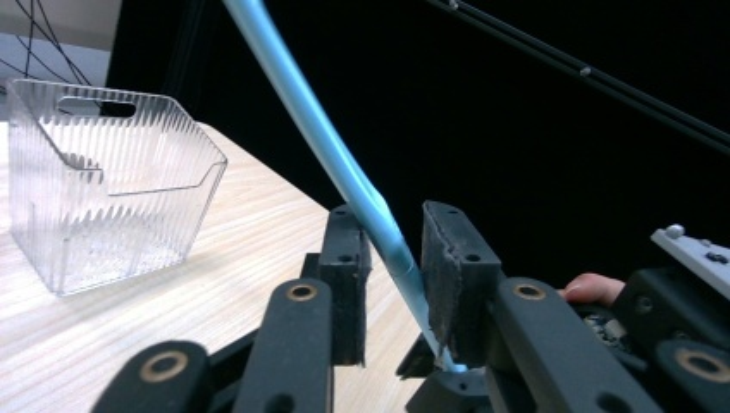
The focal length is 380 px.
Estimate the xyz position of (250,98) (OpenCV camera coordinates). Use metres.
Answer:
(-0.336, -0.316, 1.093)

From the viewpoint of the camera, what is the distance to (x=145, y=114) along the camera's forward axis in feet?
1.001

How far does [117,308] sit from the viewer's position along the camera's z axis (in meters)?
0.261

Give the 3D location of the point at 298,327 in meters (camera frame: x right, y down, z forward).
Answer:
(-0.011, 0.019, 0.059)

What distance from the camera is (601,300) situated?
0.634ft

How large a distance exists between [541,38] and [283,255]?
665 millimetres

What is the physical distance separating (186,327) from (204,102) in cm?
105.3

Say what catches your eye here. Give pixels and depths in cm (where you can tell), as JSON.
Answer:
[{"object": "toothbrush", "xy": [327, 136], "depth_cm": 9.0}, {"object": "clear container", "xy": [104, 188]}]

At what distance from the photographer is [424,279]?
0.370 feet

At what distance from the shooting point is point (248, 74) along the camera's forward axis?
1081mm

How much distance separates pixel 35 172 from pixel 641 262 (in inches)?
36.30

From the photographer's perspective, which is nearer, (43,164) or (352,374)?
(43,164)

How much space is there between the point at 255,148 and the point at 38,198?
3.012 ft

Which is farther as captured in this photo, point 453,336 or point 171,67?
point 171,67

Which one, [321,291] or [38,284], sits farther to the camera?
[38,284]

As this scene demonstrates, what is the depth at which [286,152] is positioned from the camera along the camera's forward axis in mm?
1073

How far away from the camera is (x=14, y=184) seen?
0.246m

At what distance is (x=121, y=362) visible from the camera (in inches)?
9.20
